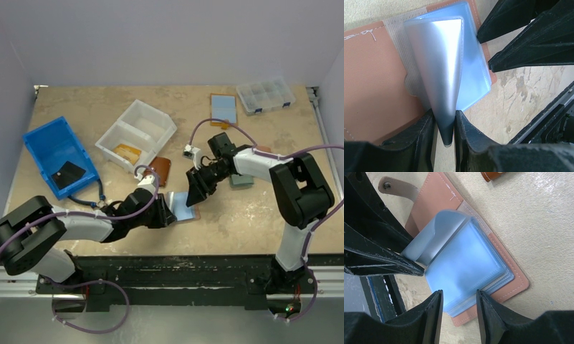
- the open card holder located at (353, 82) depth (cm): 11
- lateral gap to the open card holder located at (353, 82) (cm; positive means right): -6
